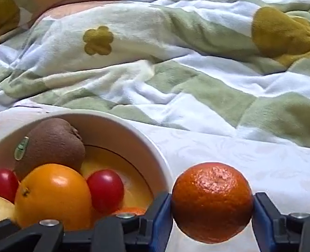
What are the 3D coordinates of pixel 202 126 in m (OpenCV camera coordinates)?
(0.067, 0.001, 0.488)

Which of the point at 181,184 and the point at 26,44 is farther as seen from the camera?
the point at 26,44

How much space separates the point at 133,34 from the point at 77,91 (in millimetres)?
146

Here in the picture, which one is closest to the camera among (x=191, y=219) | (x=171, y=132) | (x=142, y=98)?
(x=191, y=219)

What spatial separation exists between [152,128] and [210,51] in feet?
1.085

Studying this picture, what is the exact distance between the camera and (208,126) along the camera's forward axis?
1.602 feet

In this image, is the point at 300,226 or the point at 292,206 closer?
the point at 300,226

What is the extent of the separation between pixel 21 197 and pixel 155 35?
1.547ft

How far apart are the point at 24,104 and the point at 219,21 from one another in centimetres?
39.1

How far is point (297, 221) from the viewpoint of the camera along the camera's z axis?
95 millimetres

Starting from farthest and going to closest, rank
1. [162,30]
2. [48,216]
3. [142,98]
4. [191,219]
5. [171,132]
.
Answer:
[162,30]
[142,98]
[171,132]
[48,216]
[191,219]

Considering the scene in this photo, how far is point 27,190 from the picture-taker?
0.211 m

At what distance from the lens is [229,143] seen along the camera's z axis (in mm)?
292

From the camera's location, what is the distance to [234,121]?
0.498 metres

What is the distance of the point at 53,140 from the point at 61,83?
16.37 inches

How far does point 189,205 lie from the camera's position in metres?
0.127

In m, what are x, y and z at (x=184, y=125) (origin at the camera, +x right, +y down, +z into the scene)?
(0.042, -0.001, 0.492)

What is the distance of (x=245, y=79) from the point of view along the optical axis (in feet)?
1.826

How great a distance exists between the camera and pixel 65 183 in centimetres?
21.5

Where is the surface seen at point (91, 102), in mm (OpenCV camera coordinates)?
(-113, -41, 604)

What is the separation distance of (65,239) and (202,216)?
2.09 inches

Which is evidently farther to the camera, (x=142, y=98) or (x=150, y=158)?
(x=142, y=98)

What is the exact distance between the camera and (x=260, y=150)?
280 millimetres
